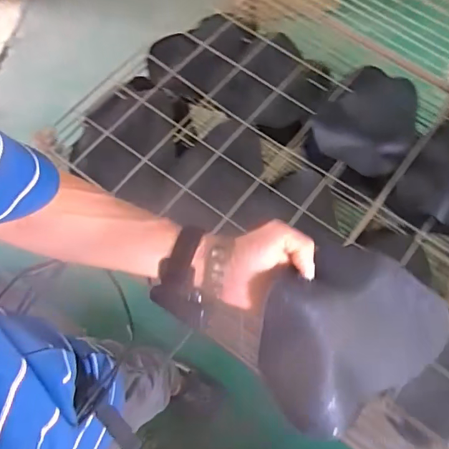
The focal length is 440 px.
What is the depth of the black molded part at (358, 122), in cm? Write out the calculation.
Edges: (403, 77), (355, 172)
Actual size ~ 22.1 cm
Size in the image = sqrt((403 - 355)**2 + (172 - 77)**2) = 106 px
Distance from the camera = focal length * actual size / size in the image = 440 * 22.1 / 106 = 91.7 cm
